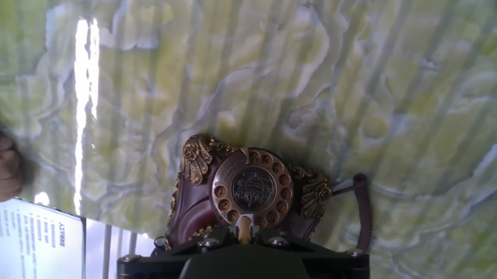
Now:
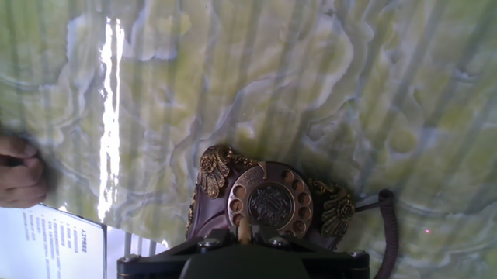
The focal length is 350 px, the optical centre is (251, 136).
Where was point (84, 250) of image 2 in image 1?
[62, 245]
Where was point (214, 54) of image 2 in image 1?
[196, 44]
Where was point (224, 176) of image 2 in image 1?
[207, 163]
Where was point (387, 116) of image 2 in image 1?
[361, 104]
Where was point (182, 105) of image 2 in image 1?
[163, 95]
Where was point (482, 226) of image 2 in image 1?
[448, 206]
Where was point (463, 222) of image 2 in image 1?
[431, 203]
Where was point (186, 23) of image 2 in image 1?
[168, 13]
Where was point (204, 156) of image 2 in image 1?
[187, 144]
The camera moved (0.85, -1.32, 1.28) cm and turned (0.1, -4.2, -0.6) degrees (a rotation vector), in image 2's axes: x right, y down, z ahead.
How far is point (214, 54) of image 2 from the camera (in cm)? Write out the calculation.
Same point in image 1: (196, 44)
Lens distortion: small
Corrected for the turn = (196, 44) rotated by (-0.1, 4.2, 0.6) degrees = (223, 45)
Shift in x = 223 - 214 = 9 px, too small to triangulate
Depth by eye ≈ 37.1 cm
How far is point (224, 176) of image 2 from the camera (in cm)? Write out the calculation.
Same point in image 1: (207, 163)
Lens distortion: small
Corrected for the turn = (207, 163) rotated by (-0.1, 4.2, 0.6) degrees = (233, 163)
Shift in y = 163 - 176 = -13 px
Pixels from centre = 163 - 136 = 27 px
Depth = (focal length · move down - pixels from centre · move ahead) / shift = (350 · (-1.32) - 27 · 1.28) / (-13) = (-462 - 34.56) / (-13) = -496.56 / (-13) = 38.2 cm
